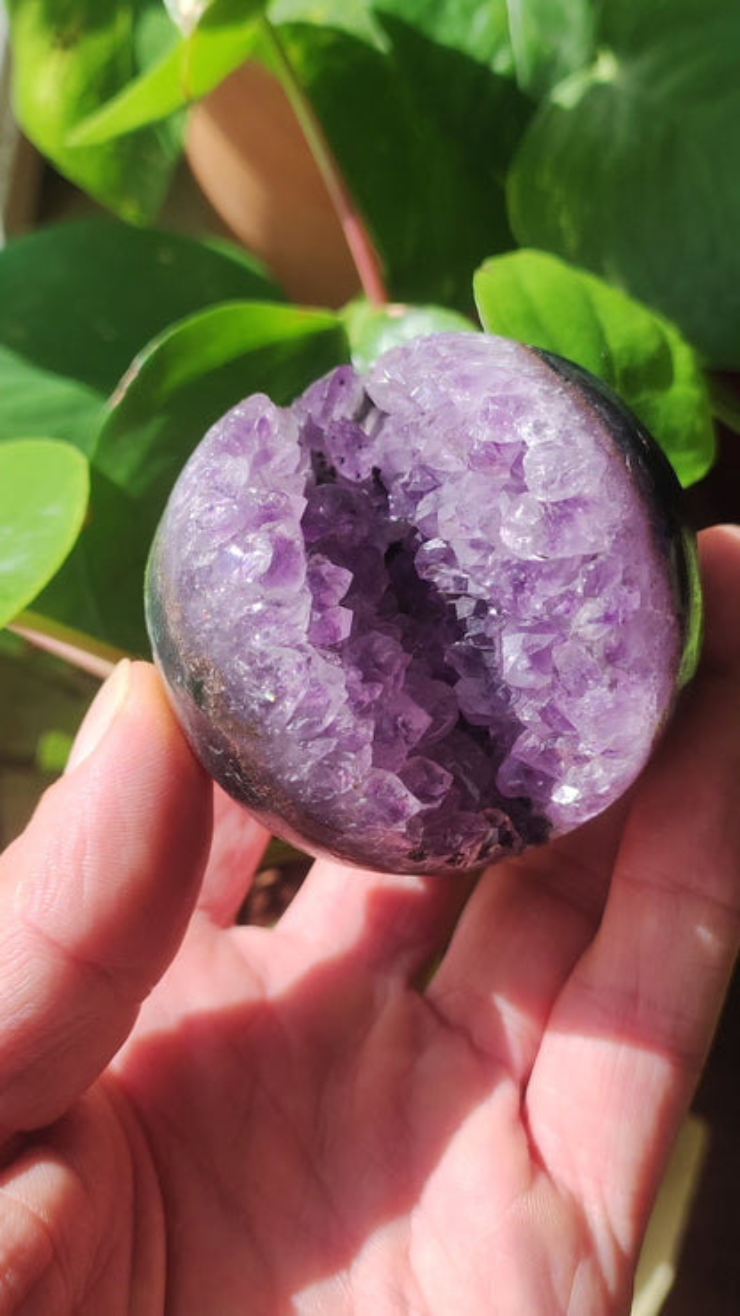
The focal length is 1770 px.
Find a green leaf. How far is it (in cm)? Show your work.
Pixel: (168, 441)
Edges: (57, 619), (267, 303)
Apparent span = √((267 - 57)² + (619 - 303)²) = 379 px
Physical span ≈ 6.3 cm
Distance = focal length · physical span / apparent span = 1770 · 6.3 / 379 = 29.4 cm
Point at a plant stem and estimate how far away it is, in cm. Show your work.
Pixel: (329, 173)
Edges: (265, 16), (383, 304)
Apparent span = √((383 - 265)² + (304 - 16)²) = 311 px
Physical span ≈ 5.2 cm
Distance = focal length · physical span / apparent span = 1770 · 5.2 / 311 = 29.6 cm
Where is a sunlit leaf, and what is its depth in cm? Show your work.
Pixel: (605, 345)
Edges: (493, 258), (712, 431)
Apparent span = √((712 - 493)² + (431 - 258)²) = 279 px
Physical span ≈ 4.2 cm
Distance = focal length · physical span / apparent span = 1770 · 4.2 / 279 = 26.6 cm
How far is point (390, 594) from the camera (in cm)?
25.3
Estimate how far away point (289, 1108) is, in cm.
26.7
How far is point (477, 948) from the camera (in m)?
0.284
